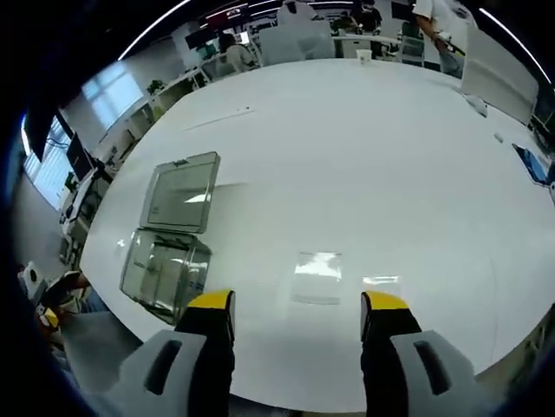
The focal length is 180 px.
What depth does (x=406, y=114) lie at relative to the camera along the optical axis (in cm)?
32.4

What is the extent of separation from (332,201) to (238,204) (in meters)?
0.14

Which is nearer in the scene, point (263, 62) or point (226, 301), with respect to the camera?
point (226, 301)

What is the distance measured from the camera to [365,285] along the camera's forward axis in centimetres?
17.5

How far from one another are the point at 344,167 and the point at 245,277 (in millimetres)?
211

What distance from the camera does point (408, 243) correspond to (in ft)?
0.61

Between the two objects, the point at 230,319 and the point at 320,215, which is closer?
the point at 230,319

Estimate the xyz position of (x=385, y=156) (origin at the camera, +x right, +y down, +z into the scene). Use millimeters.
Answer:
(155, -91, 264)

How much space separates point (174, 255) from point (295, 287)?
0.20 metres

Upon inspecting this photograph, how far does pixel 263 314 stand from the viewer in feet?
0.59

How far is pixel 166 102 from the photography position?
2.53 meters

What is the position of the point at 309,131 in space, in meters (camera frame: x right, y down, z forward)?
(0.035, -0.159, 0.335)

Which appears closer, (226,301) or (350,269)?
(226,301)

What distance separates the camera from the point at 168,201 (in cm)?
24.9

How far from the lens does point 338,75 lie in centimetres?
51.5

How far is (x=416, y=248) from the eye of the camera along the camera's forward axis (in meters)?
0.18

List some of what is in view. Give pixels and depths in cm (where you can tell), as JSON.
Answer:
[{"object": "clear divider", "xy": [317, 276]}, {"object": "table", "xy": [373, 156], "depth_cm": 26.9}]

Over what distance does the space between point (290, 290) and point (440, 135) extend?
0.42 m
